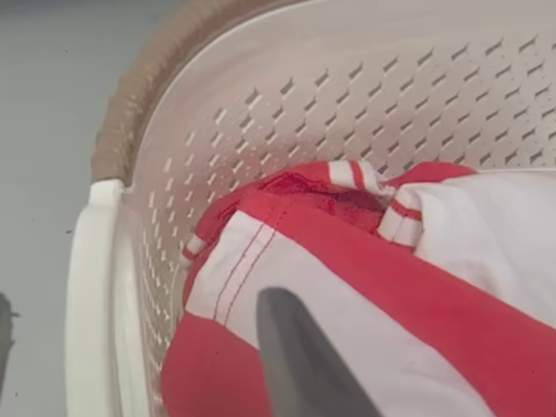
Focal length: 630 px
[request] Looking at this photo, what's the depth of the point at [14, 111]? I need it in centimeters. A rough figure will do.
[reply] 34
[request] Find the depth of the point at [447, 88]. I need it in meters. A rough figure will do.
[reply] 0.26
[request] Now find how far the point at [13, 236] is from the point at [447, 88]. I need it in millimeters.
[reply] 221
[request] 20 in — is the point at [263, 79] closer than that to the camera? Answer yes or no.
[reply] yes
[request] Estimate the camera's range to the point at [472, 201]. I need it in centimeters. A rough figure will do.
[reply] 27
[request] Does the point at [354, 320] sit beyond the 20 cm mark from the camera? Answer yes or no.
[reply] yes
